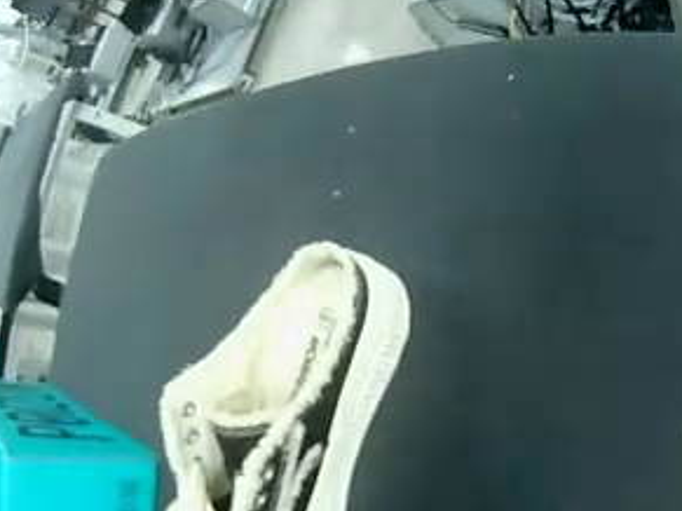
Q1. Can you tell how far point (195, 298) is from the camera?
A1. ~440 mm

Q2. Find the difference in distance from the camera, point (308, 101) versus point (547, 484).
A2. ~201 mm

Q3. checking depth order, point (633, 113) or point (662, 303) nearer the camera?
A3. point (662, 303)

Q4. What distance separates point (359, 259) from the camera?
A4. ~278 mm

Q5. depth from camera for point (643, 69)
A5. ~233 mm

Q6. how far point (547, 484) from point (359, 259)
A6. ~157 mm

